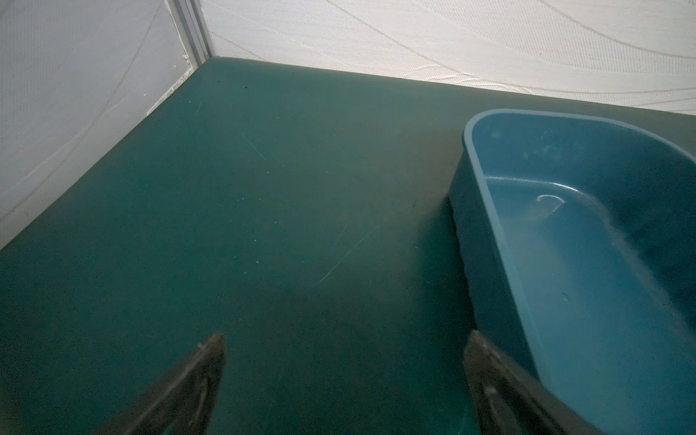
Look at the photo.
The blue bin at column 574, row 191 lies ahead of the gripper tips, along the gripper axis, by 14.9 centimetres.
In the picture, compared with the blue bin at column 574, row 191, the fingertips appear lower.
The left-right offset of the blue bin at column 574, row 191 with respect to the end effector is 21.6 centimetres to the right.
